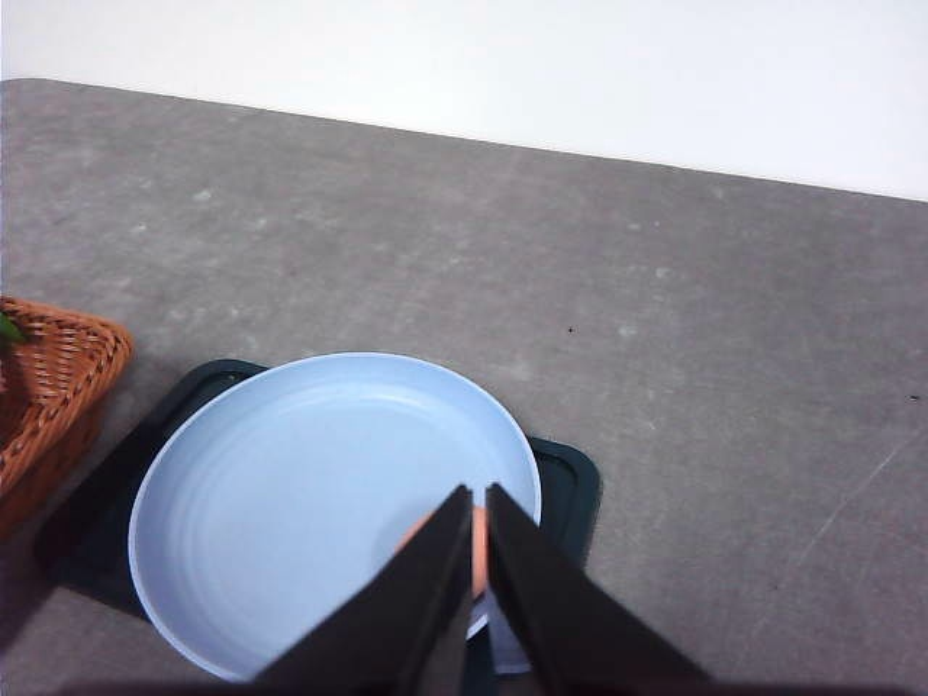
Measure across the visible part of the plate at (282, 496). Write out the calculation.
Physical span ≈ 19.8 cm
Edges: (136, 591), (491, 396)
Span in pixels = sqrt((491 - 136)^2 + (591 - 396)^2) = 405 px
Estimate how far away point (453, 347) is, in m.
0.46
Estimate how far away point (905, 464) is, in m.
0.39
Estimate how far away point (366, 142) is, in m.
0.72
